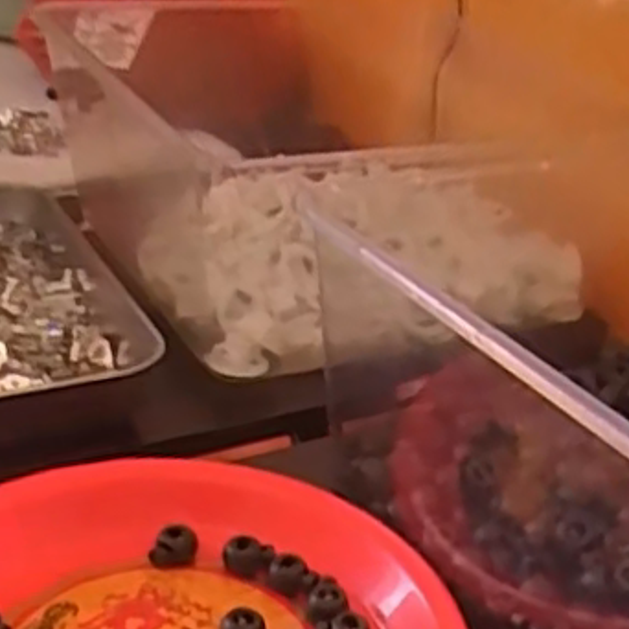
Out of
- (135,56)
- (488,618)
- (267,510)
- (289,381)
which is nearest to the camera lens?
(488,618)

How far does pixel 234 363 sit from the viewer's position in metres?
0.57

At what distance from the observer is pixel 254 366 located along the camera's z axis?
0.58m

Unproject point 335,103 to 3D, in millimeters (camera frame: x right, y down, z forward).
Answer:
(20, -177, 942)

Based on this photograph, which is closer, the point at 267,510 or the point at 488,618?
the point at 488,618

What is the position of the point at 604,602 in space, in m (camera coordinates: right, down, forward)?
(0.113, 0.112, 0.395)

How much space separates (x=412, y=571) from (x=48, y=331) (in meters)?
0.25

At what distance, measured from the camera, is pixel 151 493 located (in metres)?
0.47

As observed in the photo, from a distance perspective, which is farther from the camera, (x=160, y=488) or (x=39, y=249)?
(x=39, y=249)

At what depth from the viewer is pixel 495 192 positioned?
726 mm

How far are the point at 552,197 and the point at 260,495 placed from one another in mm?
335

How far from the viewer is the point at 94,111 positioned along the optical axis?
884 millimetres

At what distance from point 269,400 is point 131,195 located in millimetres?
255

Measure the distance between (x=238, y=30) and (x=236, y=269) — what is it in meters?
0.24

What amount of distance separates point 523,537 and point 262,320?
0.21m

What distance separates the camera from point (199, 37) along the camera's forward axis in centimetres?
86.0

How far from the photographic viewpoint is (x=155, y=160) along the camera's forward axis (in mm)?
842

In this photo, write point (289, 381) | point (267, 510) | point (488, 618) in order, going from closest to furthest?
point (488, 618) → point (267, 510) → point (289, 381)

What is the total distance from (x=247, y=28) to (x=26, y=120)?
7.28 inches

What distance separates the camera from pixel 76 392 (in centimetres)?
50.7

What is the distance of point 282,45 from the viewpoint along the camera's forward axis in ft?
2.79

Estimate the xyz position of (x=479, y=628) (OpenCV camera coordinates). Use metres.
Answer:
(0.065, 0.124, 0.405)

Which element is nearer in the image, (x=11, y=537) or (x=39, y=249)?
(x=11, y=537)
